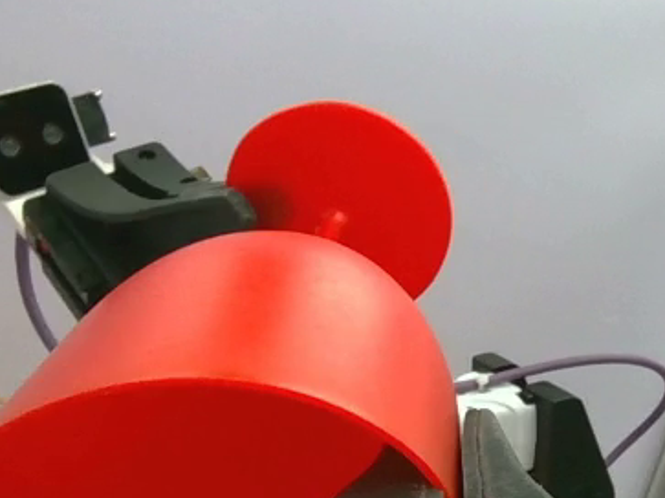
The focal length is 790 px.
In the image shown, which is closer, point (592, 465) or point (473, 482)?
point (473, 482)

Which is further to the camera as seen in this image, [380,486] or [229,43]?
[229,43]

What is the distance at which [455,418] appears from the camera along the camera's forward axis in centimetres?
12.2

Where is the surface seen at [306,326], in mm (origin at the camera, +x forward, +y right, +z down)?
(112, -3, 11)

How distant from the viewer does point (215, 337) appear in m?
0.106

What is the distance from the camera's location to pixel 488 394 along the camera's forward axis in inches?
19.08

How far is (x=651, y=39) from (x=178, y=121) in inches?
19.34

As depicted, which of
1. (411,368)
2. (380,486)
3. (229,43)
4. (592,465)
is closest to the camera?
(380,486)

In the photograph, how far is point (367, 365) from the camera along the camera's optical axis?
109 mm

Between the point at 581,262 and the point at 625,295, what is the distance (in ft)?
0.215

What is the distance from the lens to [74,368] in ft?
0.370

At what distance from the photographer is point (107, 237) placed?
308mm

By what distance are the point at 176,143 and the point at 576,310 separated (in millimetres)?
449

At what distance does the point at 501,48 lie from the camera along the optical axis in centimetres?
80.9

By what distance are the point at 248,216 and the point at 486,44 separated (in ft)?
2.014

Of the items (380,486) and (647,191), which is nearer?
(380,486)

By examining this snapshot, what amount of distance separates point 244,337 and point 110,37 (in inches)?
29.58

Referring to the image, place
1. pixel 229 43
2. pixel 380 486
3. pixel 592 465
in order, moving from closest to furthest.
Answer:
pixel 380 486 < pixel 592 465 < pixel 229 43

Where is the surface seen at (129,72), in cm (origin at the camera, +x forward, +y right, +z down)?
(80.6, -18.9, -16.6)

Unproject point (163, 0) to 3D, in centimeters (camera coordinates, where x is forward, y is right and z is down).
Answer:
(79.9, -15.4, -23.2)

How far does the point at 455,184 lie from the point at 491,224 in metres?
0.058

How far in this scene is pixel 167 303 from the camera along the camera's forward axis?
120 mm

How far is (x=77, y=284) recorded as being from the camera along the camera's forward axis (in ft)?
1.046
